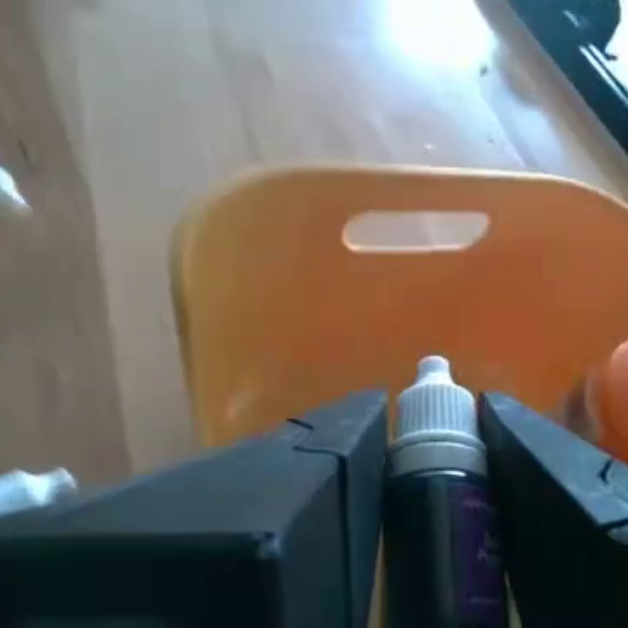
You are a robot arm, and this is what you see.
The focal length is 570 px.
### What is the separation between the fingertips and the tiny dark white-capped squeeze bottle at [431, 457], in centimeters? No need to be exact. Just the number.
2

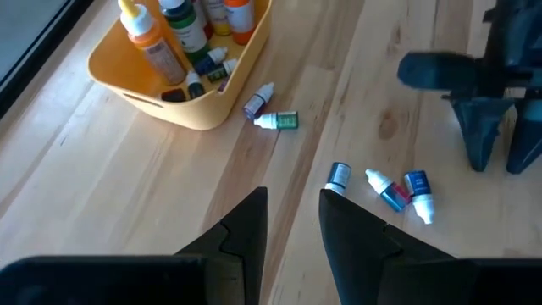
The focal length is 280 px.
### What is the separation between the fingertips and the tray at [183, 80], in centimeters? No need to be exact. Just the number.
29

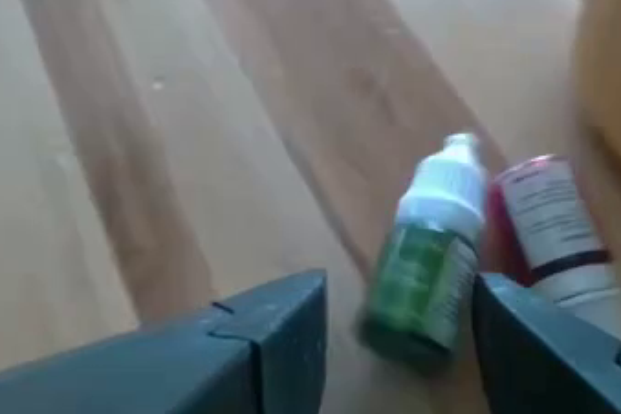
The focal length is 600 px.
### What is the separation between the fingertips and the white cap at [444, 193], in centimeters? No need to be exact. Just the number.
2

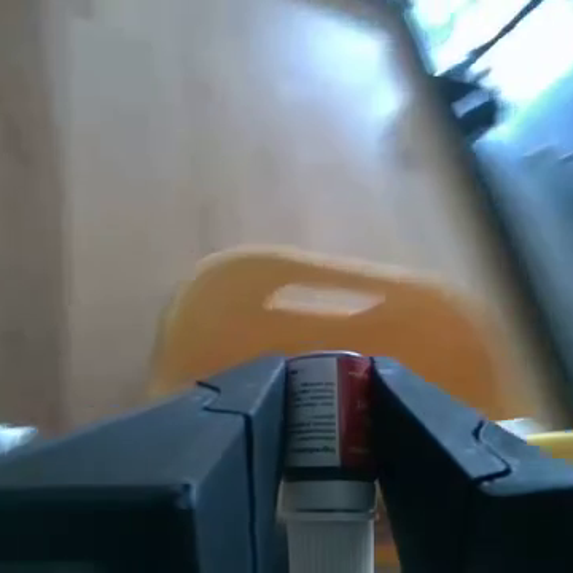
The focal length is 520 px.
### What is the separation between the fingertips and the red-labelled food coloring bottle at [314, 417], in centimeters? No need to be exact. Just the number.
2

